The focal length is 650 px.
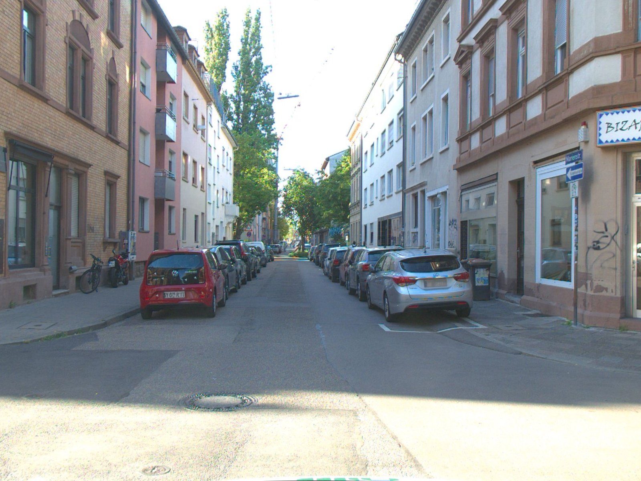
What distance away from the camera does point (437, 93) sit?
26063 mm

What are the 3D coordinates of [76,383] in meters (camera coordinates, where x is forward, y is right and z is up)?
(7.05, -2.67, -1.49)

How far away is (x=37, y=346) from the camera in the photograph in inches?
404

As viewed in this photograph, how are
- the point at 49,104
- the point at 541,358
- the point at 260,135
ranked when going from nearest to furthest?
the point at 541,358 < the point at 49,104 < the point at 260,135

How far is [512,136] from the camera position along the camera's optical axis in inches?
650

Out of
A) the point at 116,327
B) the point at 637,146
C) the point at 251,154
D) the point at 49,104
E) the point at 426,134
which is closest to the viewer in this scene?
the point at 637,146

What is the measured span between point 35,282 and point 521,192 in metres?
12.4

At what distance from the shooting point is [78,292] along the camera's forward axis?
18.5 meters

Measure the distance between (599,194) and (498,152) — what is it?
240 inches

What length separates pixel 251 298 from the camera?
62.8ft

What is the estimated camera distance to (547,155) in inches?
572

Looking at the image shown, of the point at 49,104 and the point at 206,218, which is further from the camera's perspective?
the point at 206,218

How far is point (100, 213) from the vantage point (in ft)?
68.5

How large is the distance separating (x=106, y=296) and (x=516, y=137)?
11735mm

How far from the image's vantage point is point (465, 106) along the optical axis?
72.6ft

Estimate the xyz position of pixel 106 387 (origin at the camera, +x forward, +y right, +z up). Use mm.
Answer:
(6958, -2310, -1505)

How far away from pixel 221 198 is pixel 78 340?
46.3m

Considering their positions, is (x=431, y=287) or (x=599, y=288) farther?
(x=431, y=287)

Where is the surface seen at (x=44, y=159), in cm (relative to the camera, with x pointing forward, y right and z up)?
(1558, -667, 187)

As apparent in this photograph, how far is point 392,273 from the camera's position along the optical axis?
14.0 meters

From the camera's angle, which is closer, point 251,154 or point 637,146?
point 637,146

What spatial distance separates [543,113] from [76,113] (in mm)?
12752

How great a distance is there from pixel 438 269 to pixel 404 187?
1980 centimetres
